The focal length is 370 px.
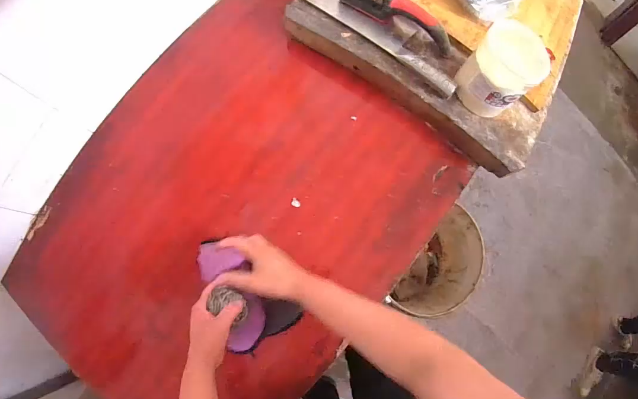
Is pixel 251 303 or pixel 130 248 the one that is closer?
pixel 251 303

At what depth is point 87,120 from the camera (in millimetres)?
548

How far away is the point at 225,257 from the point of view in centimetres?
50.1

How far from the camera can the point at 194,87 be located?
623mm

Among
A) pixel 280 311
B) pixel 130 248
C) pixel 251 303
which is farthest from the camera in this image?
pixel 280 311

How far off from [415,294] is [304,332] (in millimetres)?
859

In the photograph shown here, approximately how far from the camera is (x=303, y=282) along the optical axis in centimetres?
45.4

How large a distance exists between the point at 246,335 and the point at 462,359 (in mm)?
313

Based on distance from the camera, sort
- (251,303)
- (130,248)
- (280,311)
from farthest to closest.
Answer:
1. (280,311)
2. (130,248)
3. (251,303)

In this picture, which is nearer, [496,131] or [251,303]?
[251,303]

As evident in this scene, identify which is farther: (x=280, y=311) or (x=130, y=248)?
(x=280, y=311)

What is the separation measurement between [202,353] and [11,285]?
490mm

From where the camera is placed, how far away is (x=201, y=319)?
435 millimetres

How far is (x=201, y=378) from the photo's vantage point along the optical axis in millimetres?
393

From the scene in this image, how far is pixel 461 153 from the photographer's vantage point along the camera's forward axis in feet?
1.995

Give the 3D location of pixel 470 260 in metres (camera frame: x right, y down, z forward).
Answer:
(0.488, 0.177, 1.085)

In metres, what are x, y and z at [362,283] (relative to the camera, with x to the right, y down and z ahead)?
(0.072, 0.136, 0.587)

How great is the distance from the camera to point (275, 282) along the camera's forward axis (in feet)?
1.488

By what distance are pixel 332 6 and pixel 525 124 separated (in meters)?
0.392

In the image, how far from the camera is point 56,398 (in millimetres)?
930

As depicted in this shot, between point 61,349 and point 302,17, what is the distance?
2.474ft

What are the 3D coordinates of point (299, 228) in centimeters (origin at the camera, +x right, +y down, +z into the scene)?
(-3.1, 4.7, 58.5)

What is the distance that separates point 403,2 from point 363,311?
47.7 centimetres
